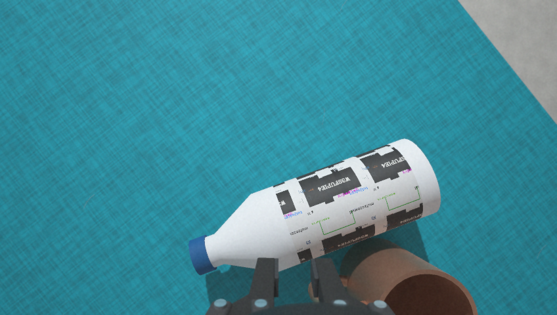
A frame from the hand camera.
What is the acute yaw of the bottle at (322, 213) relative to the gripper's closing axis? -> 21°.
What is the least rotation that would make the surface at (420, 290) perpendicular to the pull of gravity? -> 90°.
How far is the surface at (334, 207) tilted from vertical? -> 82°.
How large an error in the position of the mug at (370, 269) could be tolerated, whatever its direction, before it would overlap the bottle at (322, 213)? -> 1.1 cm.
